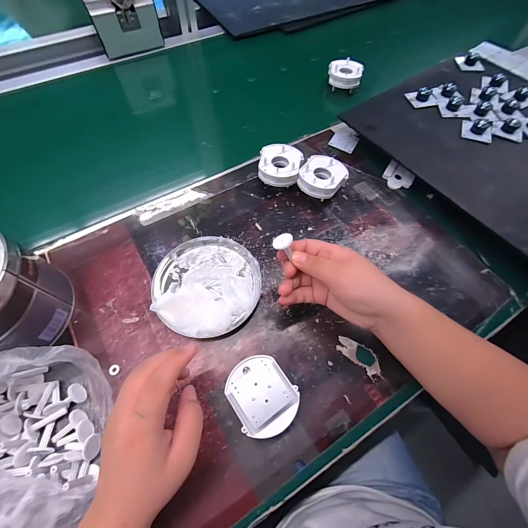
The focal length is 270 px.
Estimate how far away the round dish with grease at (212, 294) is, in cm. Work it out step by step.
Endpoints: (151, 287), (261, 287)
True size ≈ 13.3 cm
Size in the image = 261 - 151 = 110 px
Distance from the camera = focal length * true size / size in the image = 270 * 13.3 / 110 = 32.6 cm
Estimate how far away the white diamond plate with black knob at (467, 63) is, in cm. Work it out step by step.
Endpoints: (455, 61), (481, 62)
True size ≈ 5.0 cm
Size in the image = sqrt((481 - 455)^2 + (62 - 61)^2) = 26 px
Distance from the camera = focal length * true size / size in the image = 270 * 5.0 / 26 = 51.9 cm
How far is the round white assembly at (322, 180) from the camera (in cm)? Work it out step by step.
Endpoints: (336, 160), (307, 195)
True size ≈ 6.7 cm
Size in the image = sqrt((336 - 307)^2 + (195 - 160)^2) = 45 px
Distance from the camera = focal length * true size / size in the image = 270 * 6.7 / 45 = 40.2 cm
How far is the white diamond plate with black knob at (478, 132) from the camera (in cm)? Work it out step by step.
Endpoints: (461, 131), (491, 131)
True size ≈ 4.8 cm
Size in the image = 491 - 461 = 30 px
Distance from the camera = focal length * true size / size in the image = 270 * 4.8 / 30 = 43.2 cm
